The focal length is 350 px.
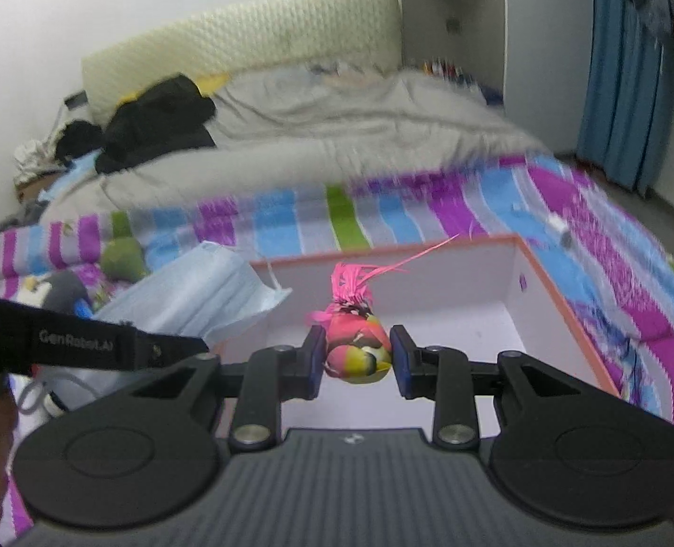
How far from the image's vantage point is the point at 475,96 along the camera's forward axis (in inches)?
45.24

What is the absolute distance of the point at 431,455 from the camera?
5.7 centimetres

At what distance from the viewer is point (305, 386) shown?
102 millimetres

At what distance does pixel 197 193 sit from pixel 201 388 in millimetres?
670

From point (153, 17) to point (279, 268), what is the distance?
75.81 inches

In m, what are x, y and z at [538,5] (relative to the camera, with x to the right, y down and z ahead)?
(1.045, -1.393, 1.199)

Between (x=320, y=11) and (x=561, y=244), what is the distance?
1.708m

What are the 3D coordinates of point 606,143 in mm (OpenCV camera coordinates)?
(1704, -800, 1617)

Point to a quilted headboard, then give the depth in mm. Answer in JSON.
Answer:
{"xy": [255, 37], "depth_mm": 1508}

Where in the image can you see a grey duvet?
(326,131)

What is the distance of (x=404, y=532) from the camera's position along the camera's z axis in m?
0.040

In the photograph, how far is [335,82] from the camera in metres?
1.077

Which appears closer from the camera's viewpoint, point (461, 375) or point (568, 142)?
point (461, 375)

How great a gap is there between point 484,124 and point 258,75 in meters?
0.736

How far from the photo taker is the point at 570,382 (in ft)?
0.241

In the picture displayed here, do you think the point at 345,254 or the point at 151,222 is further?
the point at 151,222

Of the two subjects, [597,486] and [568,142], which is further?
[568,142]

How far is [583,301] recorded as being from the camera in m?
0.419

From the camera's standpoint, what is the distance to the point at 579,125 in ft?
5.671
